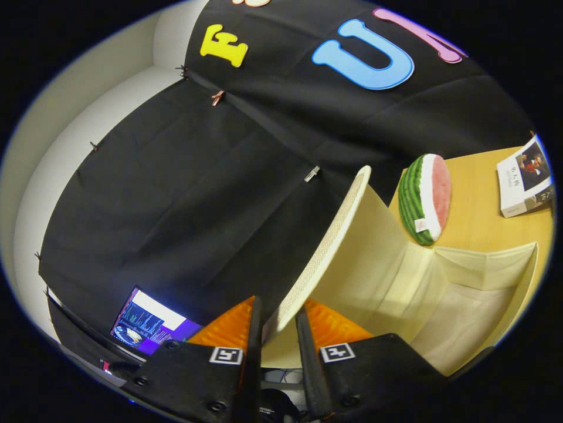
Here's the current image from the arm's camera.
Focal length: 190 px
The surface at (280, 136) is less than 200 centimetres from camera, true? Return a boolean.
True
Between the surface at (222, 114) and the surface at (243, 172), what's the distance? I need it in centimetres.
42 centimetres
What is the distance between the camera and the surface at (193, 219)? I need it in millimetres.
826 millimetres
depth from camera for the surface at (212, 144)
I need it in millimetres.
873 millimetres
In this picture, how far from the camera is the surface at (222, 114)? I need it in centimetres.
89 centimetres
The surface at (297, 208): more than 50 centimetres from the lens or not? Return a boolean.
True
